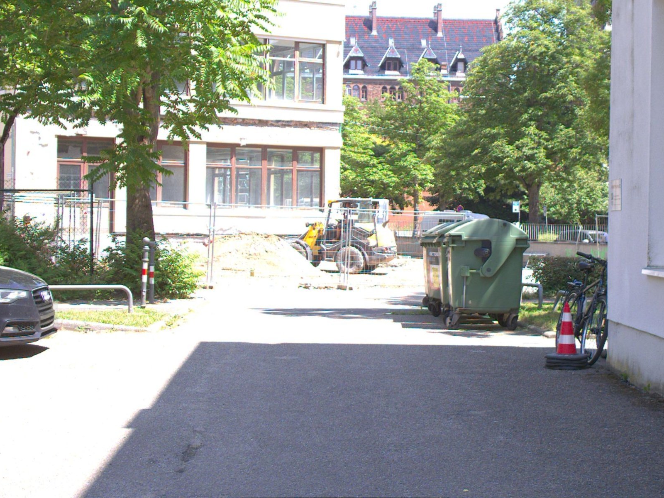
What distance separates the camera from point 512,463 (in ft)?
28.1

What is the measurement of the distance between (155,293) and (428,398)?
13604mm

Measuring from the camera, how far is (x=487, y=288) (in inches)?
725

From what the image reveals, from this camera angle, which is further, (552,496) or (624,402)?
(624,402)

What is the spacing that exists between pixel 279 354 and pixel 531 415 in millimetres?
4546

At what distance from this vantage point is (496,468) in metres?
8.38

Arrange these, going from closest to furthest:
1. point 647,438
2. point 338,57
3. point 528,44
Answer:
1. point 647,438
2. point 338,57
3. point 528,44

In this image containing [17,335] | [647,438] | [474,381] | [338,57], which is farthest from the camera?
[338,57]

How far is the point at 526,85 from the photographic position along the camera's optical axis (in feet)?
215

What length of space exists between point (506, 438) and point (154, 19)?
565 inches

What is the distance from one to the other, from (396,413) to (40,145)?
41.8 m

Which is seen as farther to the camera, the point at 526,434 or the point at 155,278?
the point at 155,278

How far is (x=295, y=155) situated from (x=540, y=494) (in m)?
53.3

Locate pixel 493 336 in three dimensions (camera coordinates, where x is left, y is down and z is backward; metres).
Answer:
(-2.00, 1.08, -17.62)

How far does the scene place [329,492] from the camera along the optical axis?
771 cm

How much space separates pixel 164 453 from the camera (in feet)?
29.1

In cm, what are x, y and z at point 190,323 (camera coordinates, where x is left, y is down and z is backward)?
(189, 98, -1891)

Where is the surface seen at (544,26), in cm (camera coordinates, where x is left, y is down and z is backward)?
(-972, -1010, -6507)

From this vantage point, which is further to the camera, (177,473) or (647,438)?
(647,438)

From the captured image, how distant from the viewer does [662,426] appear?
10103mm

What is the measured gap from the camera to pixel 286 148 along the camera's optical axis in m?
56.4

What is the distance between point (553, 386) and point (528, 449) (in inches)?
130

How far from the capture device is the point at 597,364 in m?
13.5
